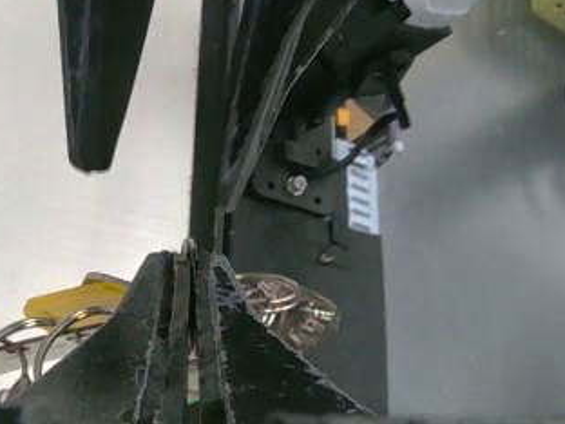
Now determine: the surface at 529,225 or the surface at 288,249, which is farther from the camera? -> The surface at 529,225
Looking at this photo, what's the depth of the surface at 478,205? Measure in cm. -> Approximately 68.2 cm
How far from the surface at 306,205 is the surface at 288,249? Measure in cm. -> Approximately 3.7 cm
